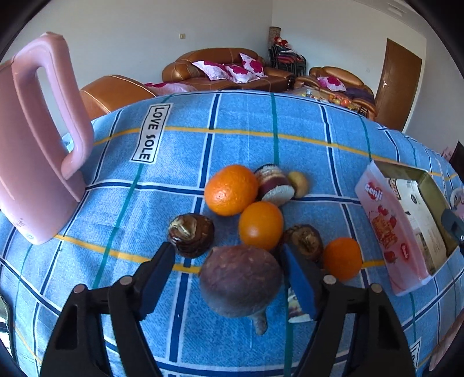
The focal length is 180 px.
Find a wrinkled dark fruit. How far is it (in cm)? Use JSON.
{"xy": [190, 232], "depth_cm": 12.6}
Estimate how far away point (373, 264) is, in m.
0.119
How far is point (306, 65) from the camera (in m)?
2.755
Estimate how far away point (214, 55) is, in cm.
188.3
